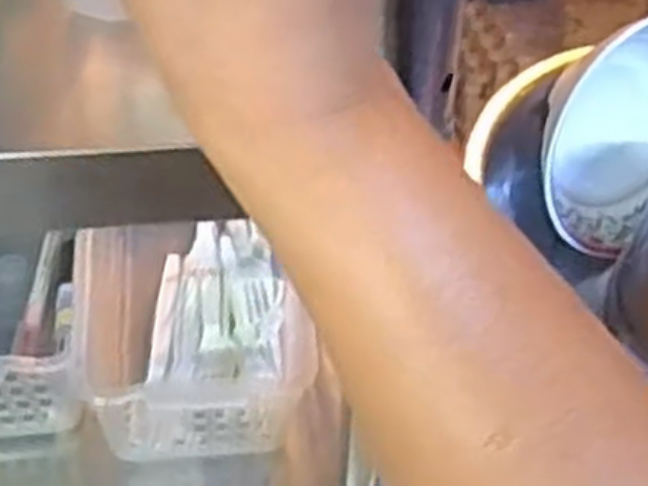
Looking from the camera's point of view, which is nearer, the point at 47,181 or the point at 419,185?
the point at 419,185

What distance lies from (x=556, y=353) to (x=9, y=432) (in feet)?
1.542

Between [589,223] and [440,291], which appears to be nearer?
[440,291]

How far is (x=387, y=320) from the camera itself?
0.244 m

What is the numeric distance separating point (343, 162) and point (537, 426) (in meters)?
0.073

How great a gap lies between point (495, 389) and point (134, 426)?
42.1 cm

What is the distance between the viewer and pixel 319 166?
0.243 meters

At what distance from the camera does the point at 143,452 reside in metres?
0.631

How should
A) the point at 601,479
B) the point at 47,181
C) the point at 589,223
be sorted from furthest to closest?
the point at 589,223 → the point at 47,181 → the point at 601,479

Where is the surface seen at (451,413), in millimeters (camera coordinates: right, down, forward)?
(28, 38, 241)

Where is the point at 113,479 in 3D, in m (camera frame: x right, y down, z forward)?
(-0.126, 0.143, 0.669)

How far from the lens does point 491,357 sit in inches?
9.51

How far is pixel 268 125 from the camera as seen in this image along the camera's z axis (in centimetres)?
24.1

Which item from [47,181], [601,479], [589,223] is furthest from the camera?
[589,223]

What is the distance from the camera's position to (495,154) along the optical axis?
2.631 ft

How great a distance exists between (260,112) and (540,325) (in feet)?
0.257

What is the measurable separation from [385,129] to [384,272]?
0.106 feet

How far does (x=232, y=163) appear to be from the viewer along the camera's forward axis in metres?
0.244

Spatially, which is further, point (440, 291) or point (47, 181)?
point (47, 181)

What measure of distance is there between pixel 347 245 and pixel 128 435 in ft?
1.369

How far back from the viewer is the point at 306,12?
233 mm

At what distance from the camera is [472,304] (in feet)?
0.796

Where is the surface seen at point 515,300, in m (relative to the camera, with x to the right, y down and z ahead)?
(0.043, 0.013, 0.245)
